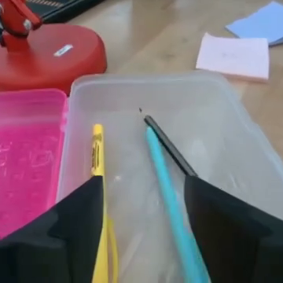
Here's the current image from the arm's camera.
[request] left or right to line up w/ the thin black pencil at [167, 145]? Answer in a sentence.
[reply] I'm going with right.
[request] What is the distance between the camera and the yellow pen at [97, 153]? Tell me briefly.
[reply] 19.2 centimeters or so.
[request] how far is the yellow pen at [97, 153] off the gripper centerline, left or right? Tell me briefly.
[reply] 2.9 centimeters to the left or so.
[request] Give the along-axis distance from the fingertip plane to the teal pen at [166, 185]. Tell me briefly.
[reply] About 5.7 centimeters.
